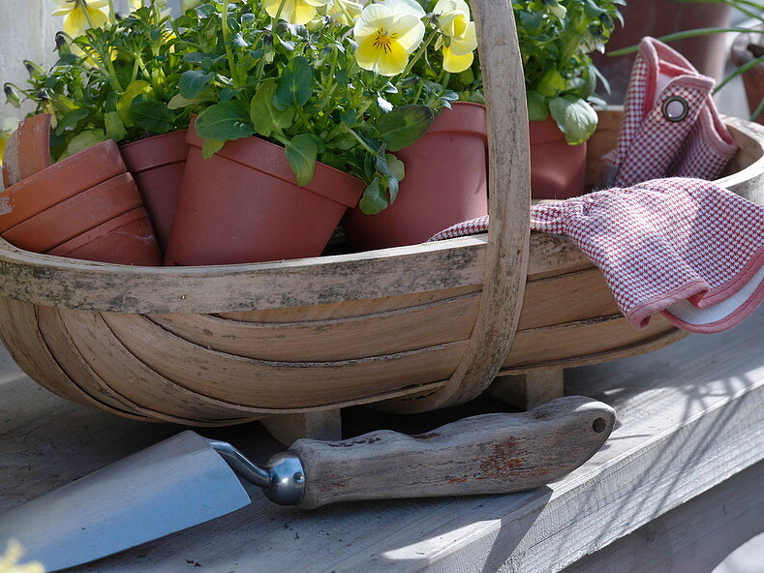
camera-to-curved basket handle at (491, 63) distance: 1005 mm
